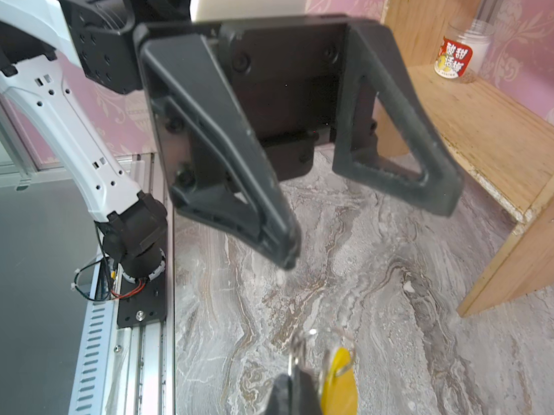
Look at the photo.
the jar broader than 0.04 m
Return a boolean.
true
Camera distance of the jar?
approximately 0.603 m
